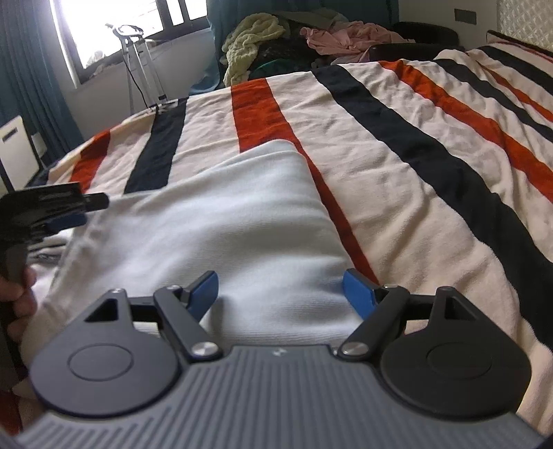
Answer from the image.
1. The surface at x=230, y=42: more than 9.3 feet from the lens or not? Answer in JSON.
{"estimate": false}
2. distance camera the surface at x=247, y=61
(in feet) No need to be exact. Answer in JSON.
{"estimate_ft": 4}
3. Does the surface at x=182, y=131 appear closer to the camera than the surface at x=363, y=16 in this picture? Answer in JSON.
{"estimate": true}
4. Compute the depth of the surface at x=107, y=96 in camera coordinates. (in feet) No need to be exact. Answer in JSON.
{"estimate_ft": 4}
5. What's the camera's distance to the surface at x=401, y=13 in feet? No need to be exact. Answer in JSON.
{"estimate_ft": 4}
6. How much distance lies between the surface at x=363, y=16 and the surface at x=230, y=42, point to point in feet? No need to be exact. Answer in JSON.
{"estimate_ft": 3}
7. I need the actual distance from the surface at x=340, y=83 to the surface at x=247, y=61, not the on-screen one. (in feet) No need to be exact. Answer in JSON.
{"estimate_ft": 3}
